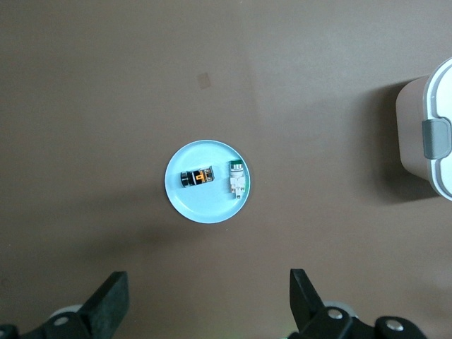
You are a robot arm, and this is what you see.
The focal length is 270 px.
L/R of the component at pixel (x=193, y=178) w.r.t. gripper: Left.
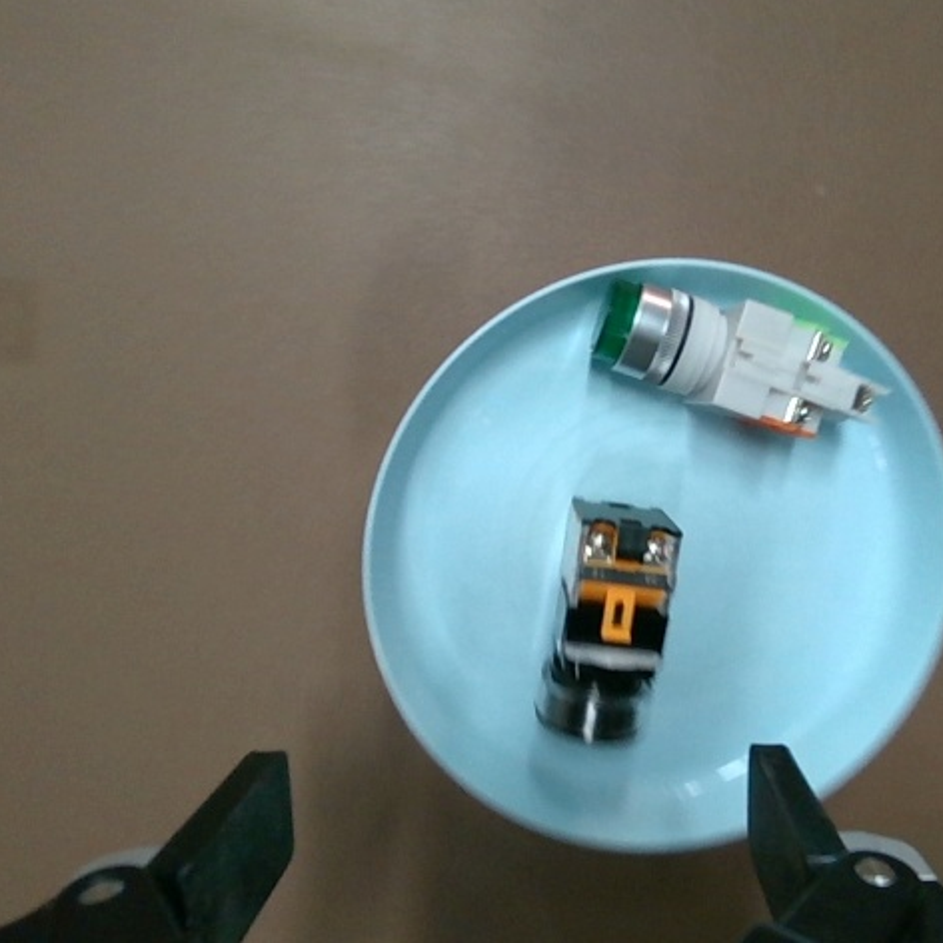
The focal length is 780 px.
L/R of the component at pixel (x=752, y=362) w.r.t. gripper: Right.
